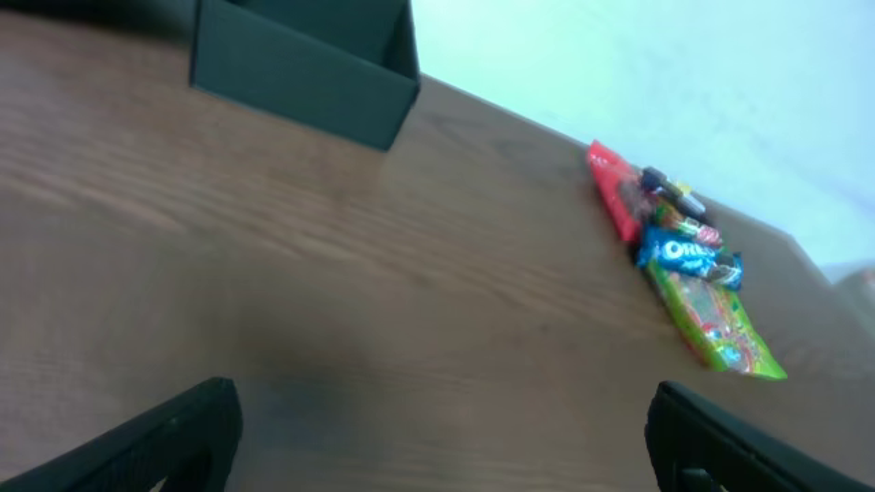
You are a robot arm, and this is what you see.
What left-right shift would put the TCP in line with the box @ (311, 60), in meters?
For the box @ (311, 60): 0.107 meters to the left.
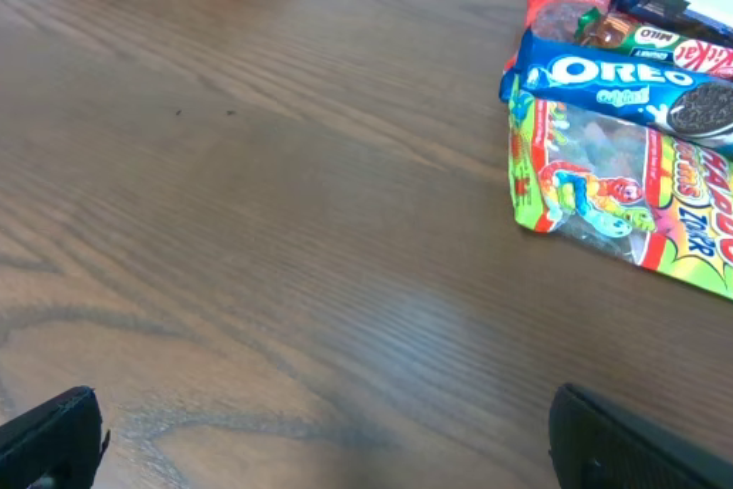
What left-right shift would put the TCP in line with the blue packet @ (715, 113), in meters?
For the blue packet @ (715, 113): 0.256 meters to the right.
